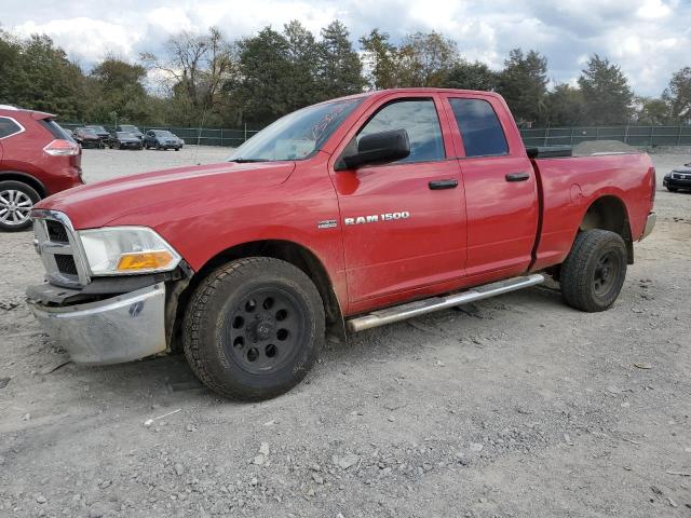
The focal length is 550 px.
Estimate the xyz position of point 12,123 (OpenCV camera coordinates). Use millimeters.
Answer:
(-4773, -1942, 7828)

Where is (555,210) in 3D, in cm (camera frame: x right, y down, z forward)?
(172, -39, 448)

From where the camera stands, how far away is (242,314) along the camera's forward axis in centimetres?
306

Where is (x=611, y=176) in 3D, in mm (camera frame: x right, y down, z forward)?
(2387, -741, 4898)

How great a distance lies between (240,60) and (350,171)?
6233 centimetres

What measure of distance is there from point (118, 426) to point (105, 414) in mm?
175

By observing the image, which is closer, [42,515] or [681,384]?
[42,515]

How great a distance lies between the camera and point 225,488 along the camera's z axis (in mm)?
2412

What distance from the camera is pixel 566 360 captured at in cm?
382

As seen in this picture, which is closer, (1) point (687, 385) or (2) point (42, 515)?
(2) point (42, 515)

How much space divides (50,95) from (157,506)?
61.9m

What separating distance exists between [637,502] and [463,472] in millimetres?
727

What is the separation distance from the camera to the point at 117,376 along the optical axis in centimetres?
351

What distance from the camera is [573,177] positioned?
4.60 meters

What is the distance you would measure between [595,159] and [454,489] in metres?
3.55

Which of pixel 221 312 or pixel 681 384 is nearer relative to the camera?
pixel 221 312

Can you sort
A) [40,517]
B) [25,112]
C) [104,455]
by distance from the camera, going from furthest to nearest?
[25,112] → [104,455] → [40,517]

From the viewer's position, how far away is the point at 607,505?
230cm

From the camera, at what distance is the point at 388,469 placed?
2.54 m

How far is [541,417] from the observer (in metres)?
3.02

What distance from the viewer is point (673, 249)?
782 centimetres

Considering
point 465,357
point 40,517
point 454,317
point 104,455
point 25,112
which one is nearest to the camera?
point 40,517

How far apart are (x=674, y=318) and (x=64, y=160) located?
7912mm
